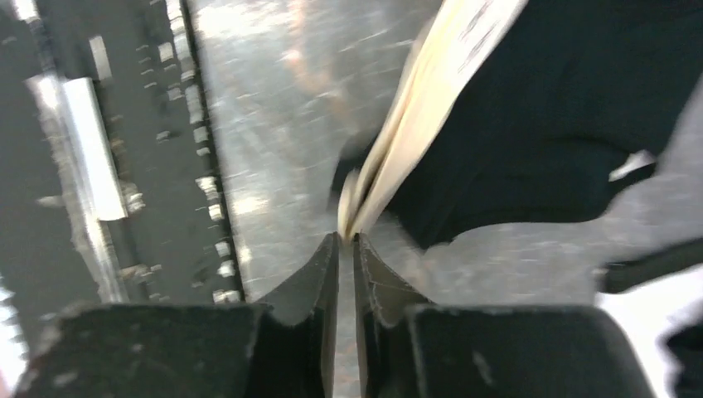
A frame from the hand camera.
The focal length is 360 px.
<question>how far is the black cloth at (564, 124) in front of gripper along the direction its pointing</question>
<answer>It's 8.0 cm.</answer>
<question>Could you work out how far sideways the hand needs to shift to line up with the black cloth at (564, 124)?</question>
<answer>Roughly 12.4 cm right for the black cloth at (564, 124).</answer>
